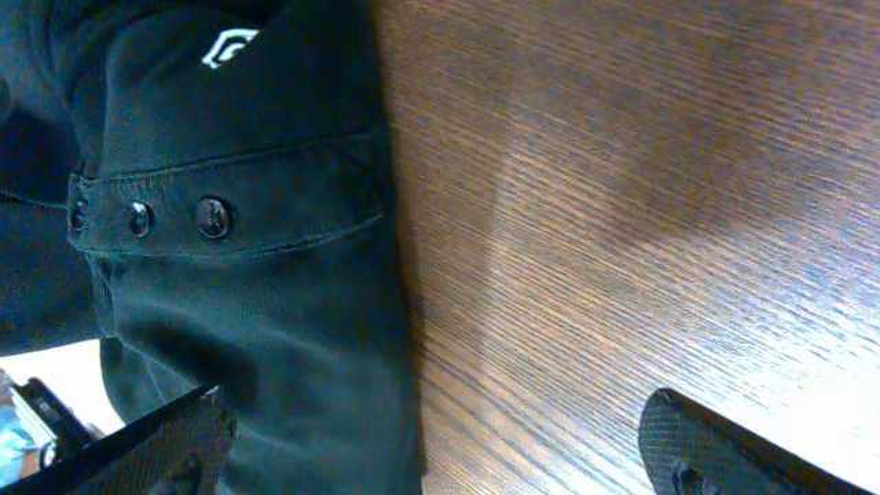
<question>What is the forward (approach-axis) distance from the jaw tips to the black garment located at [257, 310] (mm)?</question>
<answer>About 53 mm.</answer>
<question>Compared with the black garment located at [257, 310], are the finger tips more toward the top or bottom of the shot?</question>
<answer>Bottom.</answer>
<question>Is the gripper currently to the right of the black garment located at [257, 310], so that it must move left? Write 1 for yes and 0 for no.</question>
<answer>1</answer>
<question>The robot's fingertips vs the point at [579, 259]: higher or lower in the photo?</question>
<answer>Lower.</answer>
